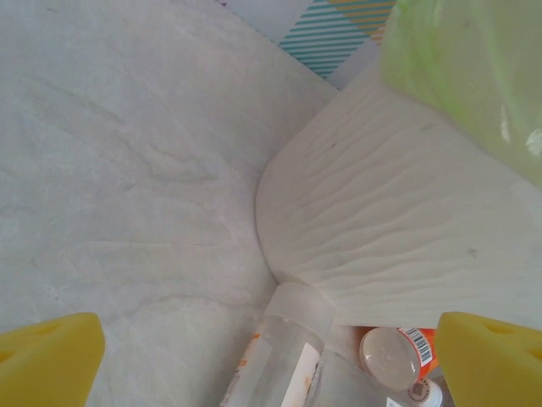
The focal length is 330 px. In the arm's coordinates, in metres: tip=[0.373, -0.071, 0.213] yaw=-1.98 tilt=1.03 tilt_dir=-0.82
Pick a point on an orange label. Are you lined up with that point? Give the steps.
Orange label: at (422, 338)
Where the gripper would land if lowered straight down: (119, 351)
Offset right in the image ~ 0.261 m
Offset up in the image ~ 0.011 m
Image right, in the arm's axes = (cos(yaw), sin(yaw)) = (cos(-1.98), sin(-1.98)) = (-0.398, -0.917)
Image up, in the arm's axes = (-sin(yaw), cos(yaw)) = (0.917, -0.398)
Move = offset right * image right + offset up * image up = 0.261 * (-0.398, -0.917) + 0.011 * (0.917, -0.398) = (-0.094, -0.244) m
Target = tip + move = (0.373, -0.071) + (-0.094, -0.244) = (0.279, -0.315) m
Distance to move = sqrt((-0.094)**2 + (-0.244)**2) = 0.261 m
Lined up (within 0.02 m)? 0.261 >= 0.02, so no
